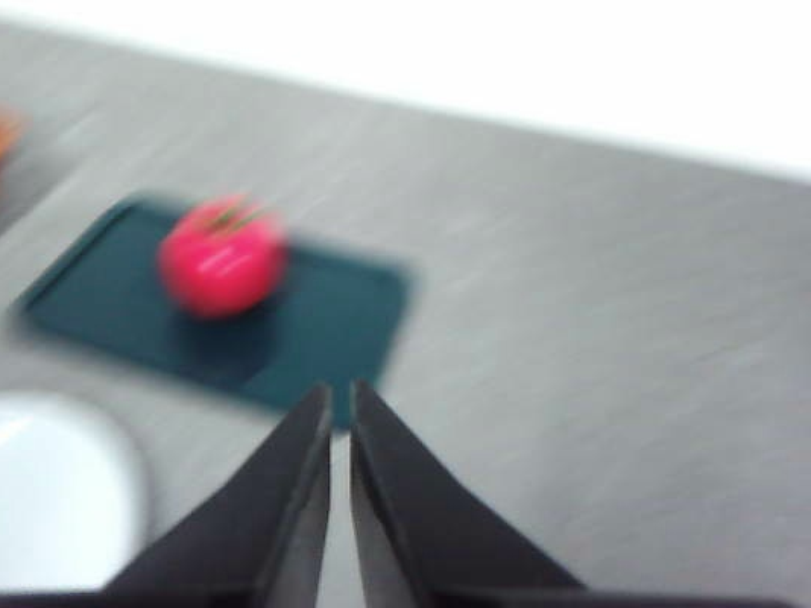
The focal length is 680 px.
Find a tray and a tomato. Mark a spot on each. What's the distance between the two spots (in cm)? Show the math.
Tray: pixel (325, 319), depth ~ 49.7 cm
Tomato: pixel (219, 259), depth ~ 45.4 cm
Offset across the image ~ 8.3 cm
Depth offset = 49.7 - 45.4 = 4.3 cm
Total distance = sqrt(offset across the image**2 + depth offset**2) = sqrt(8.3**2 + 4.3**2) = 9.3 cm
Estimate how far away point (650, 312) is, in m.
0.53
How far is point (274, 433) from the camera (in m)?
0.10
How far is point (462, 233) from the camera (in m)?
0.59
